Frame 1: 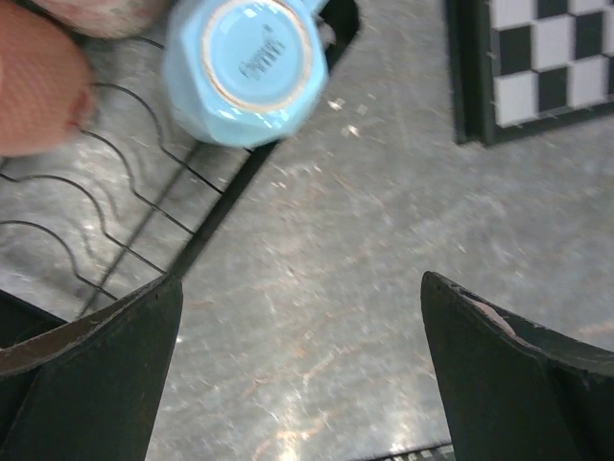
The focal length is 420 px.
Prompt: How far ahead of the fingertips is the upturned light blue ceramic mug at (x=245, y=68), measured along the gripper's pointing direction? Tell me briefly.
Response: About 8.2 centimeters.

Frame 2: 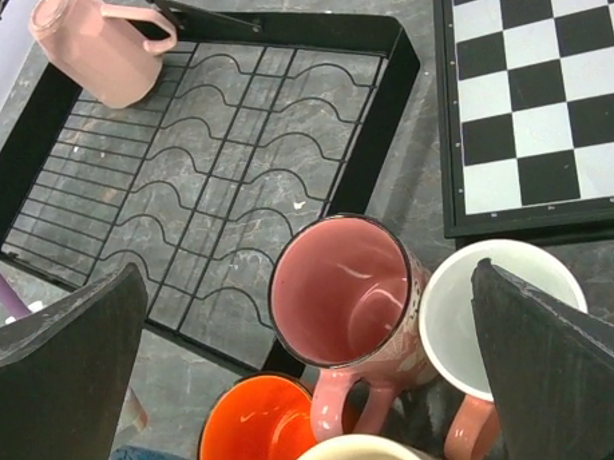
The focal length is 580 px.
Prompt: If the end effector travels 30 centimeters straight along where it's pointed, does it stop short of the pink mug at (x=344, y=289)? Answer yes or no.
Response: no

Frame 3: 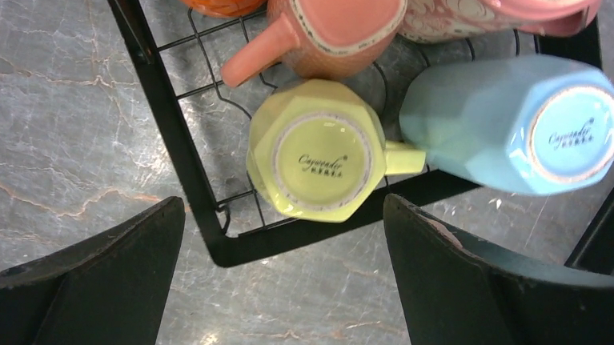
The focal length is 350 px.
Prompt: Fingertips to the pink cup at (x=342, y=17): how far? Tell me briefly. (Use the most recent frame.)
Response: 8.8 centimeters from the fingertips.

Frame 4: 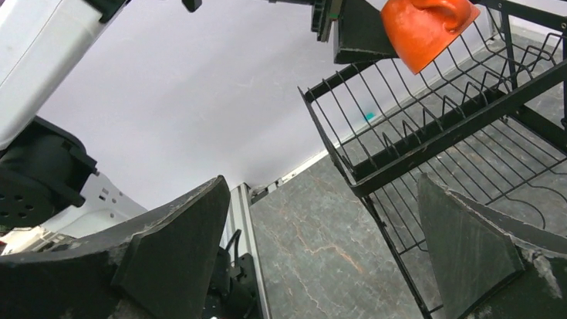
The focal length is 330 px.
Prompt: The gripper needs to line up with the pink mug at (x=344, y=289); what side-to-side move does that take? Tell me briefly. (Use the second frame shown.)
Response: Approximately 2.3 centimeters right.

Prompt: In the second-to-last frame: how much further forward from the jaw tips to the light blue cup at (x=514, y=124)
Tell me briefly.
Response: 3.4 centimeters along the approach axis.

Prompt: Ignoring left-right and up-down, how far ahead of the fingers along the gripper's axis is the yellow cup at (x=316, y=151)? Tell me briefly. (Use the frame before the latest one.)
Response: 2.6 centimeters forward.

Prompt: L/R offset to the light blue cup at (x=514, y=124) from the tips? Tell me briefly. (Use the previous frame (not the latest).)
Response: About 10.9 centimeters right, I think.

